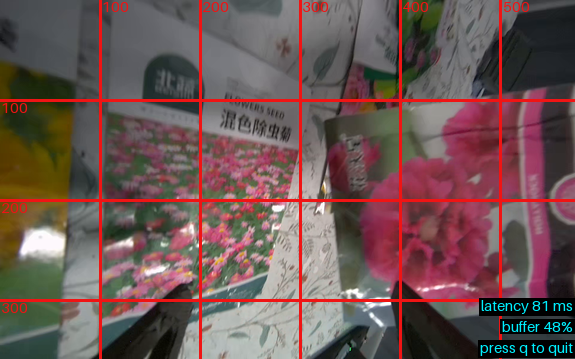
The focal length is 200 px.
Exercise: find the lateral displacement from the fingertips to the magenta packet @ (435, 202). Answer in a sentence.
It's 7.5 cm right.

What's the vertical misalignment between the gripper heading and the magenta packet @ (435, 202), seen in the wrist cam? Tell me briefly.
Estimate: 3.3 cm up.

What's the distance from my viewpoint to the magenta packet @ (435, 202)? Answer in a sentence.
The magenta packet @ (435, 202) sits about 10.2 cm away.

